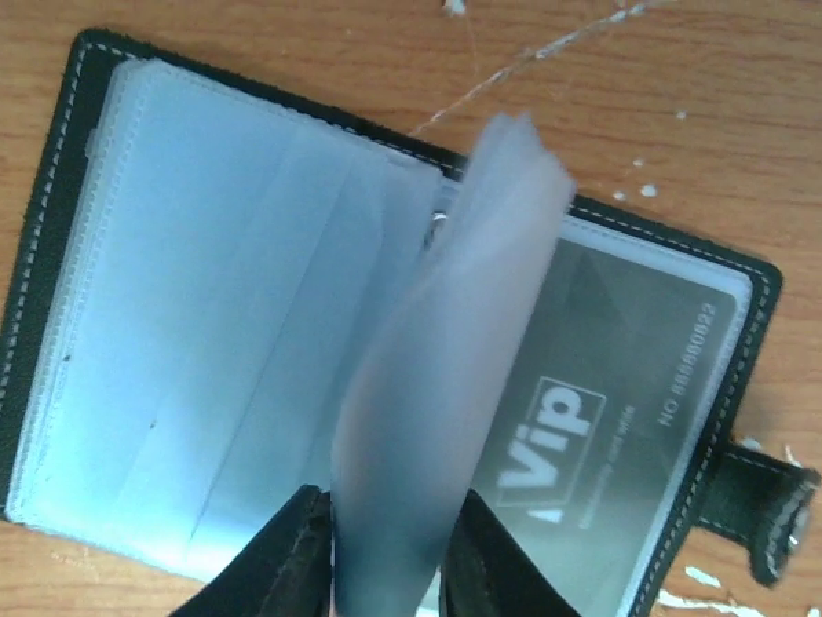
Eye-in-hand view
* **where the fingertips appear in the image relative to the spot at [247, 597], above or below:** Above.
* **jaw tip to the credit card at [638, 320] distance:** 6.4cm.
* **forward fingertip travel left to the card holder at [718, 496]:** 2.2cm.
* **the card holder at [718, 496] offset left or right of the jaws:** 7.5cm right.
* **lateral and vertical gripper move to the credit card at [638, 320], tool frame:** 5.1cm right; 2.3cm up.
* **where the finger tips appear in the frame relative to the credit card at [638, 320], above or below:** Below.
